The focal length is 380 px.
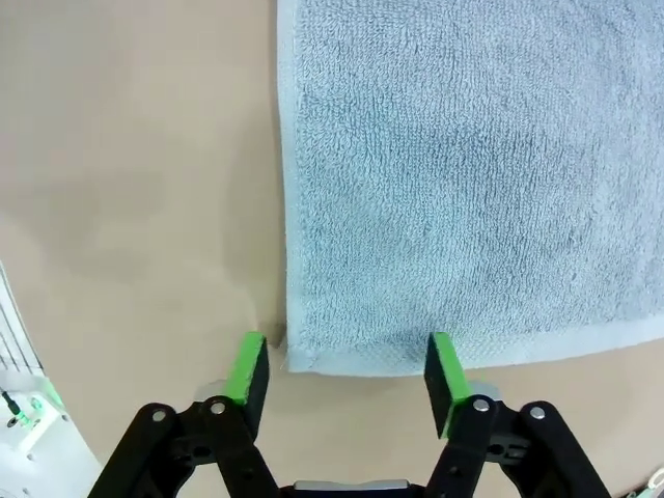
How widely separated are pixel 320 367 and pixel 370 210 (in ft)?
0.24

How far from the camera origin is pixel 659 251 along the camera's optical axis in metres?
0.14

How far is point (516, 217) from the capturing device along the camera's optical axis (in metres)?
0.14

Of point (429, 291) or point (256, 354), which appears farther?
point (429, 291)

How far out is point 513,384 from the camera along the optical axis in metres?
0.17

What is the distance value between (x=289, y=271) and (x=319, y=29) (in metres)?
0.09

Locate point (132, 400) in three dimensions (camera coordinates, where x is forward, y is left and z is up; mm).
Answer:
(176, 111, -79)

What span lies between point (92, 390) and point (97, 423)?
0.03 m

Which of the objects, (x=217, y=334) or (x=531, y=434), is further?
(x=217, y=334)

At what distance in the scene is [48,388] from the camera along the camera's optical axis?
34.6cm

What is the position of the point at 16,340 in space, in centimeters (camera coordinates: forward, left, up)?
(33.4, 39.1, -10.4)

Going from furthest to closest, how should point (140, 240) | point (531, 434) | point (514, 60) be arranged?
point (140, 240)
point (514, 60)
point (531, 434)

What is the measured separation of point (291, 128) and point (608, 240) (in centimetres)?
14.4

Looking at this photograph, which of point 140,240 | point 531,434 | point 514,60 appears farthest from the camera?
point 140,240

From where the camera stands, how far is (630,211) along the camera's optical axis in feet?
0.43

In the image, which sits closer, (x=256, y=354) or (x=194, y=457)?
(x=194, y=457)

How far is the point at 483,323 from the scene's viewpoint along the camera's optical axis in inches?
6.05

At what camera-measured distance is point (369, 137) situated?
12.4 cm

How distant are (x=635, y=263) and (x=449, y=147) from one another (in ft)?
0.38

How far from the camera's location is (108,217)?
136 millimetres

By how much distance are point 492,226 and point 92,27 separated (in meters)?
0.18

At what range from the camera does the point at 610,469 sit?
21.5 centimetres

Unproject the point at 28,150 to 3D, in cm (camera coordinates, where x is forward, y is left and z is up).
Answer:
(12.3, 13.6, 4.7)
